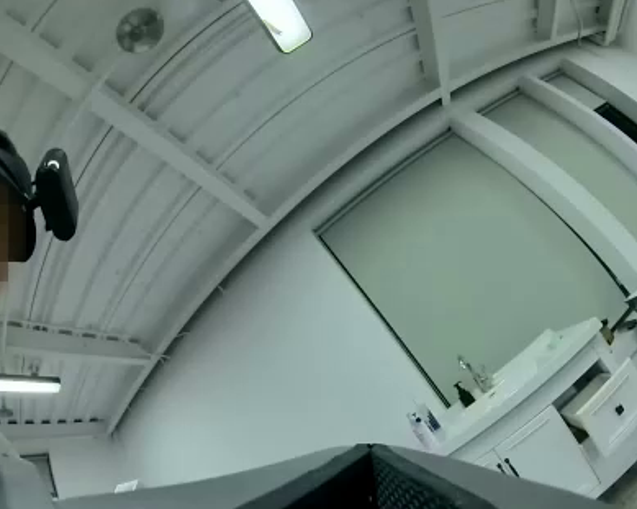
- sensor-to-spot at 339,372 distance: 4.9 ft
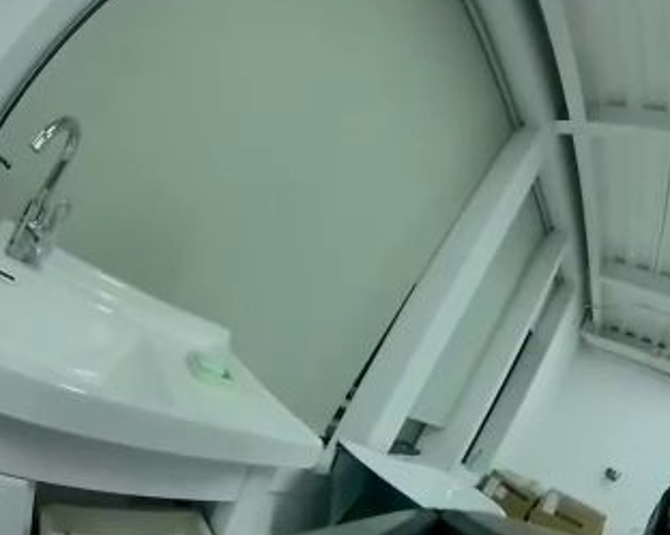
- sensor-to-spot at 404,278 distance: 5.1 ft
